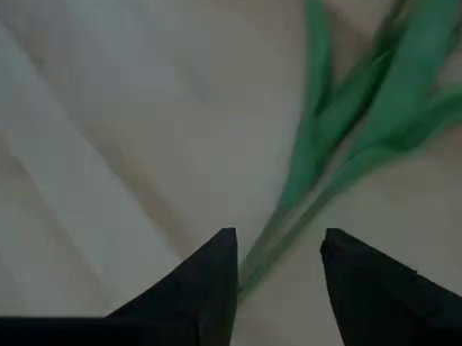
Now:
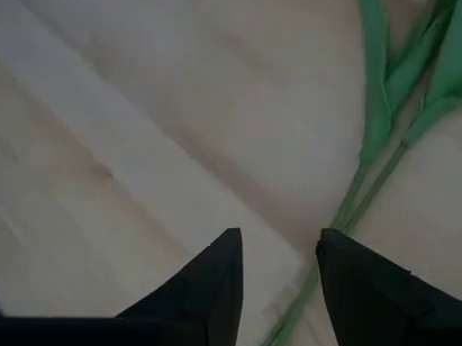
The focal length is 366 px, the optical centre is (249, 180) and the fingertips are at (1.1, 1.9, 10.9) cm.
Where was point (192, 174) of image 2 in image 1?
[106, 185]
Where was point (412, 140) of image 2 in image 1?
[336, 189]
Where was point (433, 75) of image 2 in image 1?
[369, 119]
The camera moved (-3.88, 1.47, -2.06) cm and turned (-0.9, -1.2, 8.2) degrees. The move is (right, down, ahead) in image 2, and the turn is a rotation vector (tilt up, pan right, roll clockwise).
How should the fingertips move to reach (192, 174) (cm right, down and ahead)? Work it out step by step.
In image 1: (106, 185)
Lens distortion: small
Without the rotation = (106, 185) rotated by (0.9, 1.2, -8.2) degrees = (117, 199)
Shift in x = 117 - 192 = -75 px
Pixels from centre = 117 - 249 = -132 px
Depth = (focal length * move right - pixels from centre * move ahead) / shift = (366 * (-3.88) - (-132) * (-2.06)) / (-75) = (-1420.08 - 271.92) / (-75) = -1692 / (-75) = 22.6 cm
Right of the camera = (x - centre x) * depth / focal length = (192 - 249) * 22.6 / 366 = -3.5 cm
Down from the camera = (y - centre y) * depth / focal length = (174 - 180) * 22.6 / 366 = -0.4 cm
Offset = (right, down, depth) - fingertips = (-3.5, -0.4, 22.6) - (1.1, 1.9, 10.9) = (-4.6, -2.3, 11.7) cm
Would the fingertips close on that exact spot? no
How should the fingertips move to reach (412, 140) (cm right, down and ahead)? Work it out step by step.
In image 1: (336, 189)
Lens distortion: small
Without the rotation = (336, 189) rotated by (0.9, 1.2, -8.2) degrees = (344, 170)
Shift in x = 344 - 412 = -68 px
Pixels from centre = 344 - 249 = 95 px
Depth = (focal length * move right - pixels from centre * move ahead) / shift = (366 * (-3.88) - 95 * (-2.06)) / (-68) = (-1420.08 - (-195.7)) / (-68) = -1224.38 / (-68) = 18.0 cm
Right of the camera = (x - centre x) * depth / focal length = (412 - 249) * 18.0 / 366 = 8.0 cm
Down from the camera = (y - centre y) * depth / focal length = (140 - 180) * 18.0 / 366 = -2.0 cm
Offset = (right, down, depth) - fingertips = (8.0, -2.0, 18.0) - (1.1, 1.9, 10.9) = (6.9, -3.9, 7.1) cm
Would the fingertips close on that exact spot? no
